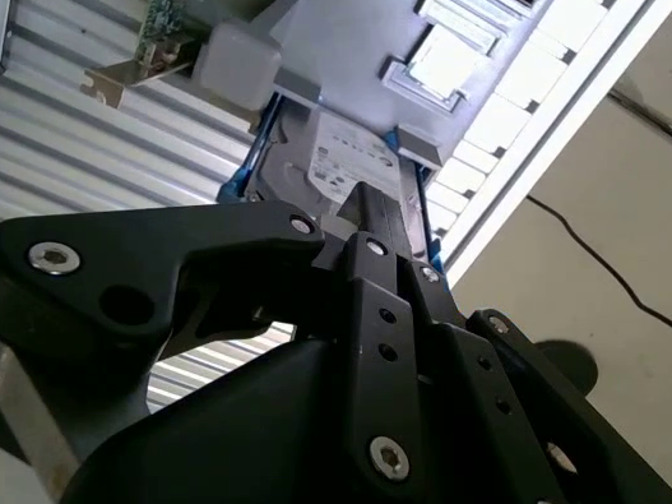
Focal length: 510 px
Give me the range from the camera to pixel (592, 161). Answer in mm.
1219
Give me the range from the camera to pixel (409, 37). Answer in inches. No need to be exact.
13
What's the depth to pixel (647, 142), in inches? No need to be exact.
47
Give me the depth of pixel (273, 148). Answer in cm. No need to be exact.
26
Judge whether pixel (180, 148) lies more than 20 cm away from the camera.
Yes.
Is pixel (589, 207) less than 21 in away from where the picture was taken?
No.
